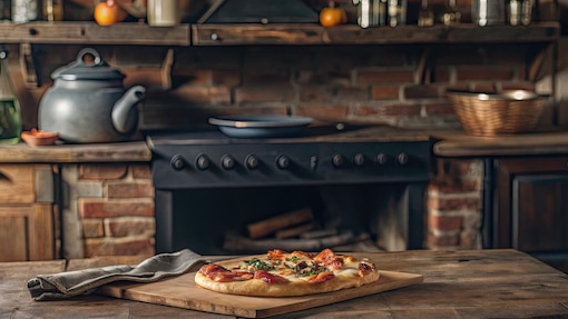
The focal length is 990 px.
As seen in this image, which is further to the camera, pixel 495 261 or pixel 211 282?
pixel 495 261

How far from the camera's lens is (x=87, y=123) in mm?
4025

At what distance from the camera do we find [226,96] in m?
4.55

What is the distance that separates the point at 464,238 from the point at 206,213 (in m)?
1.19

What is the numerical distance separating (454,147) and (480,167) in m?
0.16

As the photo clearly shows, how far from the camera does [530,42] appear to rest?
179 inches

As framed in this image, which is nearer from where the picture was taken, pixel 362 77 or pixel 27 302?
pixel 27 302

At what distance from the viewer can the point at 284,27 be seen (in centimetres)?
421

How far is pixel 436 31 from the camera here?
430 cm

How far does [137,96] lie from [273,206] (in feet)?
3.11

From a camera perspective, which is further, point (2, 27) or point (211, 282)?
point (2, 27)

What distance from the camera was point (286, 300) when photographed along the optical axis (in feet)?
6.55

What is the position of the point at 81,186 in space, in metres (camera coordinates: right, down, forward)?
(-0.79, 0.11, 3.89)

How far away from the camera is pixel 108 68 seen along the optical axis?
13.5 ft

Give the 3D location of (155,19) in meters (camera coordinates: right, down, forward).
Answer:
(-0.55, -0.60, 4.23)

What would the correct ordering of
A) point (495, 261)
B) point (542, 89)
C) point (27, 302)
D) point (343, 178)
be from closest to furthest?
point (27, 302) < point (495, 261) < point (343, 178) < point (542, 89)

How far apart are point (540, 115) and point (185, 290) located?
9.02 ft

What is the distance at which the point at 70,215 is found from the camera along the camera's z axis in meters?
3.90

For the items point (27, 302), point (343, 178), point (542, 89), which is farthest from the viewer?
point (542, 89)

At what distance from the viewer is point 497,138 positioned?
166 inches

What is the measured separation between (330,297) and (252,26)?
2.33m

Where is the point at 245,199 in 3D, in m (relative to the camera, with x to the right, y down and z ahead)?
(-0.18, 0.19, 4.60)

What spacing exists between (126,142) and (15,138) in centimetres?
47
